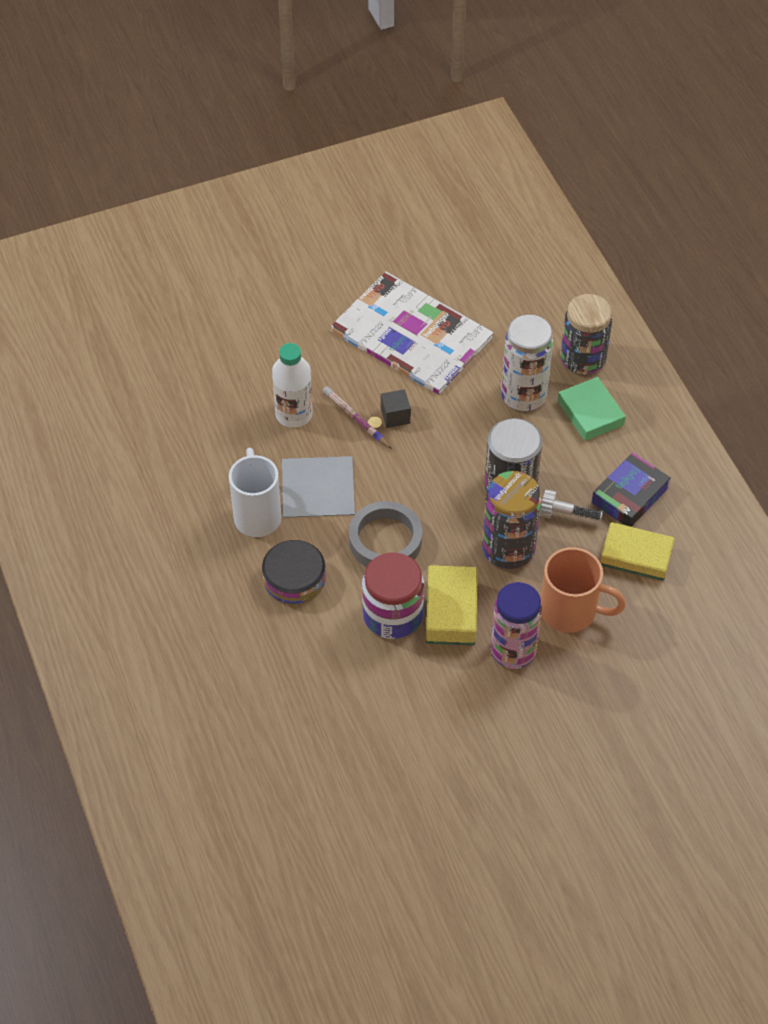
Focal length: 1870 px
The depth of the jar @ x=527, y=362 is 8.5ft.
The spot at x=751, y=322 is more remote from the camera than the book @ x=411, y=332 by 3.5ft.
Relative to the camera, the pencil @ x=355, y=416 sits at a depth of 8.7ft.
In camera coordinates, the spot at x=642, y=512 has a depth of 8.4ft.
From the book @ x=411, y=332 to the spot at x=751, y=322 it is 4.2ft.
